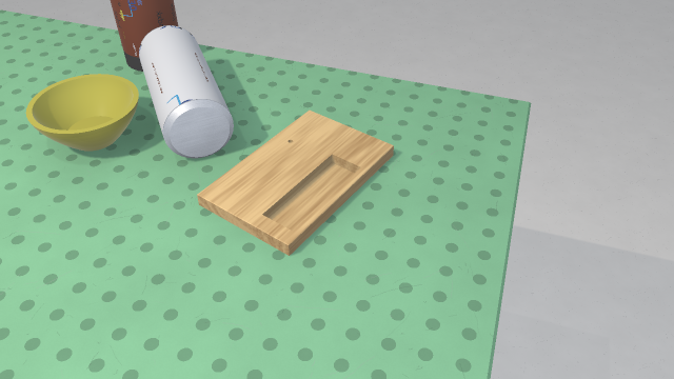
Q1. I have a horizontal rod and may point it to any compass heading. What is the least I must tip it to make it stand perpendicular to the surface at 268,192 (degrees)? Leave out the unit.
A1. 90

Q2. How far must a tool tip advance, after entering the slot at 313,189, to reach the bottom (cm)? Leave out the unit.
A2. 0.8

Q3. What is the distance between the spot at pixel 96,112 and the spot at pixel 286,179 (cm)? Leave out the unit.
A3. 18.6

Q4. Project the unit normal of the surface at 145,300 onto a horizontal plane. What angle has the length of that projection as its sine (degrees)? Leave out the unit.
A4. 0

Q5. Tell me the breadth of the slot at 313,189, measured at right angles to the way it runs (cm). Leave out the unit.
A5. 2.7

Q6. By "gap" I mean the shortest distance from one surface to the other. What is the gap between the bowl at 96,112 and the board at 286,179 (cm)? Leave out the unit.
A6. 8.9

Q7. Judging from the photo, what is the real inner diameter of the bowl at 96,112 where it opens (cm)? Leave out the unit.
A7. 7.5

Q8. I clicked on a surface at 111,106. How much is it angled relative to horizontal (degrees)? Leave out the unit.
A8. 52

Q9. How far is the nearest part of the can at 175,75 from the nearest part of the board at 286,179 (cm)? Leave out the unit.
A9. 2.3

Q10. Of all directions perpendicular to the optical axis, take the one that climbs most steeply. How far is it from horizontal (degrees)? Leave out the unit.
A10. 48

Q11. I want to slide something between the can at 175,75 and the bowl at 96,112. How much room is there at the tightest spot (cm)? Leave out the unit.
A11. 1.0

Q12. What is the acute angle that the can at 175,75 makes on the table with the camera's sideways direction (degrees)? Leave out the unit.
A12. 68

